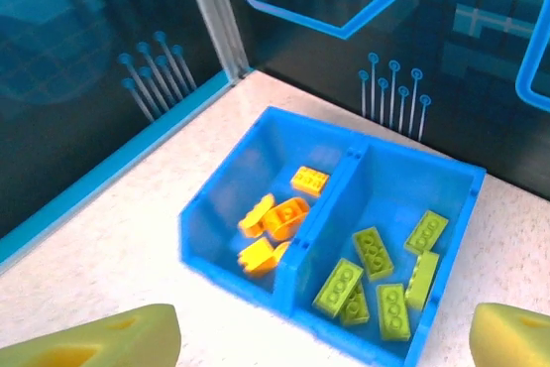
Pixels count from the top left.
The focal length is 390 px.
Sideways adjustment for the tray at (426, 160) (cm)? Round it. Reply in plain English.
13 centimeters right.
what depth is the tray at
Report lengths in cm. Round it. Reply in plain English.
It's about 47 centimeters away.
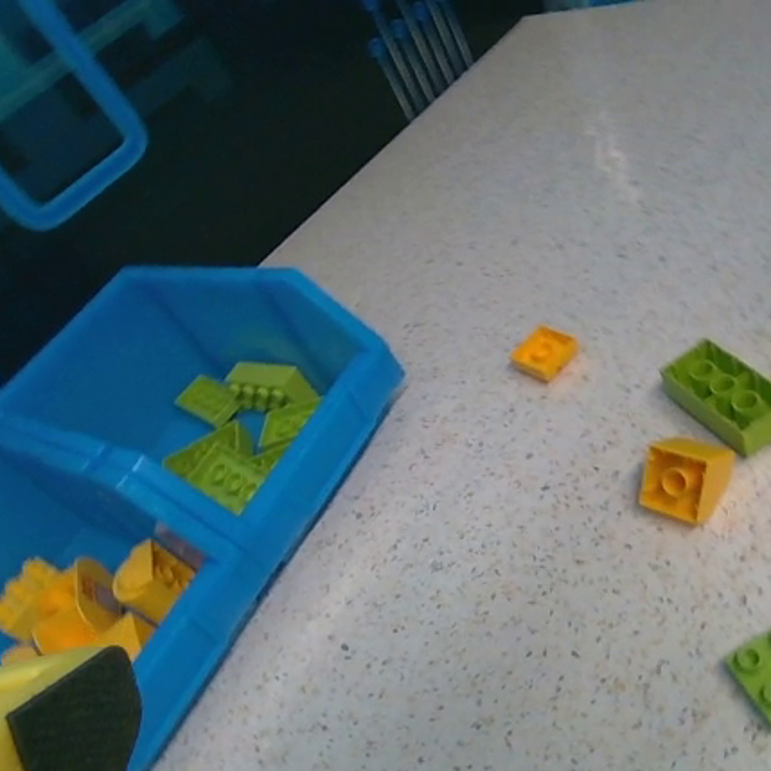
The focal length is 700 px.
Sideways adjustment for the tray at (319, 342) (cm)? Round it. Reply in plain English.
10 centimeters left.
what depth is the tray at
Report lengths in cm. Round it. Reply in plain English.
It's about 45 centimeters away.
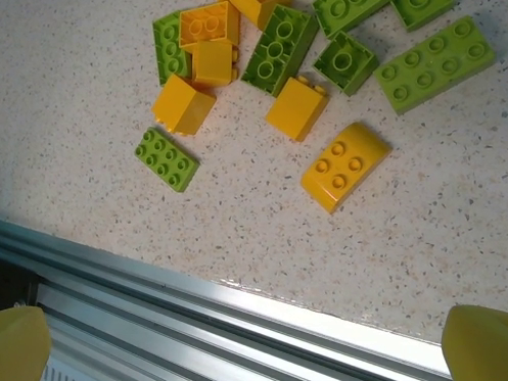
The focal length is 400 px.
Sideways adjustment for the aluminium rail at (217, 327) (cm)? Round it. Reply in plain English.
2 centimeters left.
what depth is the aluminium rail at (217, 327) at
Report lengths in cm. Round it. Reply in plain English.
It's about 34 centimeters away.
